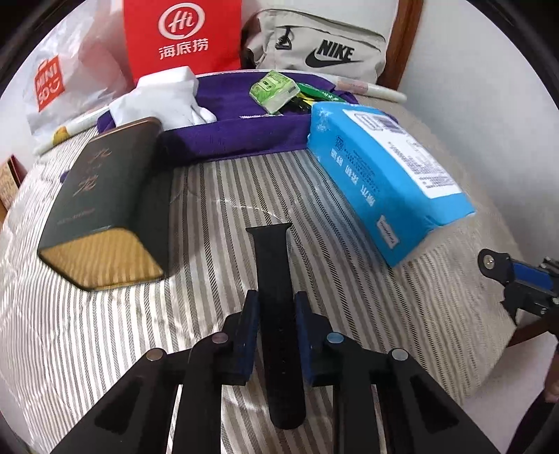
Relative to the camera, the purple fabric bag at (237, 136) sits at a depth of 0.181 meters.
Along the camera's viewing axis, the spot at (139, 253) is 0.097 meters out.
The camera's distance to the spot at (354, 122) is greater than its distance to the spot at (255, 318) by 0.055 meters.
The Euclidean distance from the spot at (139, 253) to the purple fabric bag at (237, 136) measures 0.139 meters.
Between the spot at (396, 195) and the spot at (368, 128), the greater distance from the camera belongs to the spot at (368, 128).
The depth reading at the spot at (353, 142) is 0.142 meters.
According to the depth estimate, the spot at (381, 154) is 0.129 meters from the camera.
